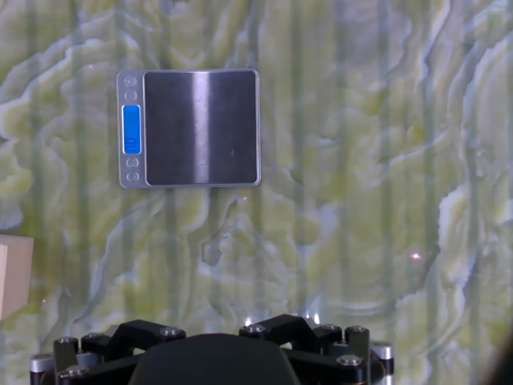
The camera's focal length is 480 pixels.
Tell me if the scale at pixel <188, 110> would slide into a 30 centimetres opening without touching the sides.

Yes.

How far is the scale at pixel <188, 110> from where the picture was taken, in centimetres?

43 centimetres.

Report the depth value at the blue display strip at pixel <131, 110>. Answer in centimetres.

43 centimetres.

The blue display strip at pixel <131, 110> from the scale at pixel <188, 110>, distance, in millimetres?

51 millimetres.

